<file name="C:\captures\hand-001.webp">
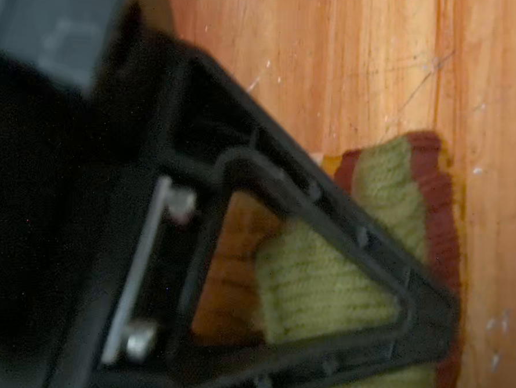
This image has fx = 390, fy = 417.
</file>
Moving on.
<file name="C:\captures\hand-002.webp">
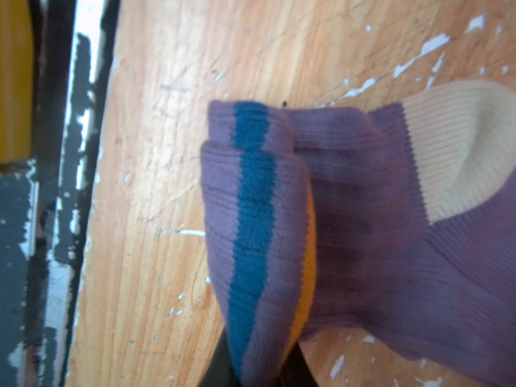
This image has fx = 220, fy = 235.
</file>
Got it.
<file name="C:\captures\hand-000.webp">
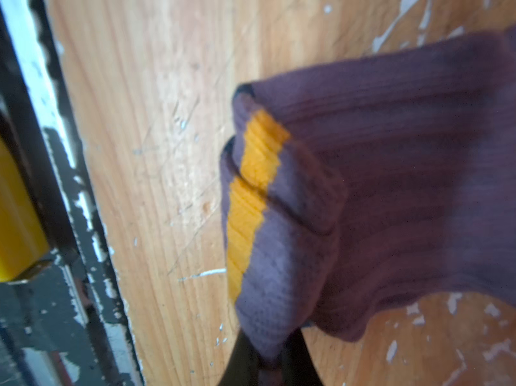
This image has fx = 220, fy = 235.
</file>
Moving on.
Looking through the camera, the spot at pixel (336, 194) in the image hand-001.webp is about 0.081m away.
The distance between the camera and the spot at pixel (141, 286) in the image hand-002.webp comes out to 0.103m.
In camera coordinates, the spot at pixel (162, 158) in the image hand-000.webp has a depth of 0.083m.
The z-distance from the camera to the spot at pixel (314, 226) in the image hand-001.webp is 0.083m.
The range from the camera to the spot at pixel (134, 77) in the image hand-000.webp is 0.074m.
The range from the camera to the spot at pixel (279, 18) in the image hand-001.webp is 0.199m.
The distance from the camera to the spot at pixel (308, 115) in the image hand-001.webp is 0.167m.
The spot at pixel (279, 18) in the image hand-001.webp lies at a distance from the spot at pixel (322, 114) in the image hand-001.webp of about 0.063m.
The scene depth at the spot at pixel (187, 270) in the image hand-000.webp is 0.101m.
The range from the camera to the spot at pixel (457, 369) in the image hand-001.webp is 0.092m.
